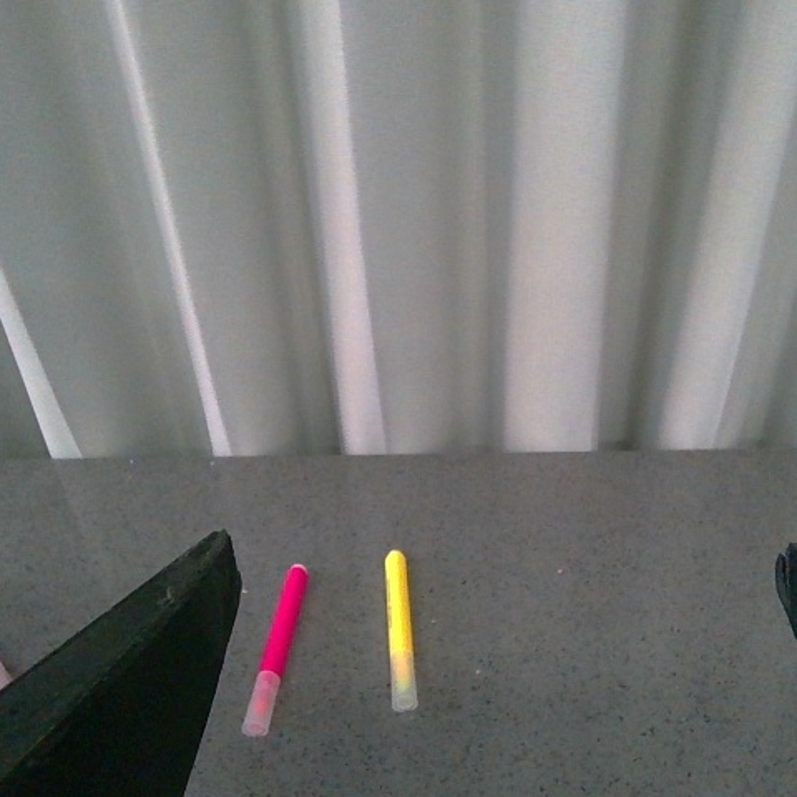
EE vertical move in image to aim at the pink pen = down
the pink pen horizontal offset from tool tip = left by 12 cm
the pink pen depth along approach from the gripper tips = 22 cm
